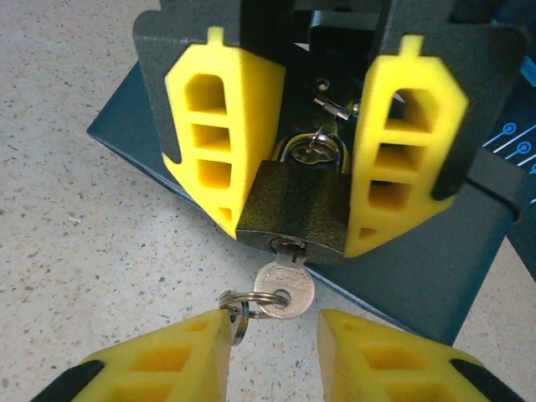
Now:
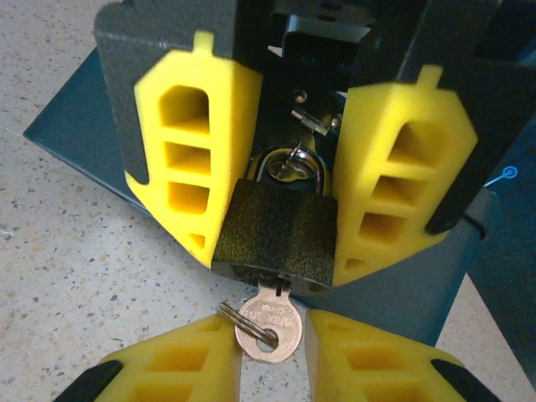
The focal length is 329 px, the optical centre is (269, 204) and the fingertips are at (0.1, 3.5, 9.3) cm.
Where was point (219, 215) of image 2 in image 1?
[241, 189]
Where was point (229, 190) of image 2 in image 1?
[248, 166]
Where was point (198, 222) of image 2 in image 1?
[224, 196]
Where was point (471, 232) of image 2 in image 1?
[503, 212]
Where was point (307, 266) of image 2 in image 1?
[320, 233]
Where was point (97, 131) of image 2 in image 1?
[145, 126]
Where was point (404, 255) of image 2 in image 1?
[415, 223]
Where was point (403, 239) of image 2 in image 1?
[411, 207]
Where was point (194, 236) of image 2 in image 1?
[222, 209]
